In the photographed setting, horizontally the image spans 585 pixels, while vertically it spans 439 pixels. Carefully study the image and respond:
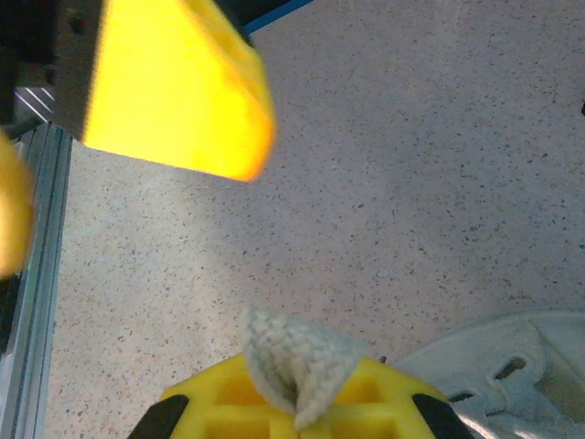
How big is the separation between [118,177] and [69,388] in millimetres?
243

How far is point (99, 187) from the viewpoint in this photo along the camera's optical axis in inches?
17.16

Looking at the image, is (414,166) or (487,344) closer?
(487,344)

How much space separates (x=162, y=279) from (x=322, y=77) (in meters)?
0.29

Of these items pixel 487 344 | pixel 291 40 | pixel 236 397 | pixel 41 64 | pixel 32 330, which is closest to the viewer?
pixel 236 397

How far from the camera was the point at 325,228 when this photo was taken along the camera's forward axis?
0.29 meters

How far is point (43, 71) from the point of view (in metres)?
0.11

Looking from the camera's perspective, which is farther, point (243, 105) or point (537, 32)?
point (537, 32)

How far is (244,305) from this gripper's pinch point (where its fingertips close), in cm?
19.0

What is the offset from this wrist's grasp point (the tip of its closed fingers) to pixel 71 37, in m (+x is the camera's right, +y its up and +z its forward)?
(-0.062, 0.086, 0.004)

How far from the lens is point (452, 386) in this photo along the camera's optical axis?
158 mm

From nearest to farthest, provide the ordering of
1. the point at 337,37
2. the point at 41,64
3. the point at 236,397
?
the point at 236,397
the point at 41,64
the point at 337,37

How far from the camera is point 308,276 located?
273mm

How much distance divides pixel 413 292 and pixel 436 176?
0.10 m

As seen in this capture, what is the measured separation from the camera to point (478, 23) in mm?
385

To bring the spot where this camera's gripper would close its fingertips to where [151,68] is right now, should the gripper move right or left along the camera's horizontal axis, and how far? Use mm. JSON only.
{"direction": "left", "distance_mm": 37}

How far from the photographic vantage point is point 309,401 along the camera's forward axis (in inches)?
2.38

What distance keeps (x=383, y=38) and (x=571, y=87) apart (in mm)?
209

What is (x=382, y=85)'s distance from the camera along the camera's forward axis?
14.79 inches

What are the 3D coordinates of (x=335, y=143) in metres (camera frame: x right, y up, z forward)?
(0.041, 0.078, 0.348)

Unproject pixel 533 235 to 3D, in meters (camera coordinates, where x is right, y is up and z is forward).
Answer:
(0.160, -0.008, 0.237)

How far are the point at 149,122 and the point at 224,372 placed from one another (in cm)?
6.6

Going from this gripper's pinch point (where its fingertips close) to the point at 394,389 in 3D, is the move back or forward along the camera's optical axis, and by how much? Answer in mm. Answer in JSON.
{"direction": "back", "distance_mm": 28}

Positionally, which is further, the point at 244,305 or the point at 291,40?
the point at 291,40

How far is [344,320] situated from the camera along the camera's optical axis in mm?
245

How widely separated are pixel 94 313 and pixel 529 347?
329 millimetres

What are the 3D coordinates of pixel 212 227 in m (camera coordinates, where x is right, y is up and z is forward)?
(-0.076, -0.004, 0.335)
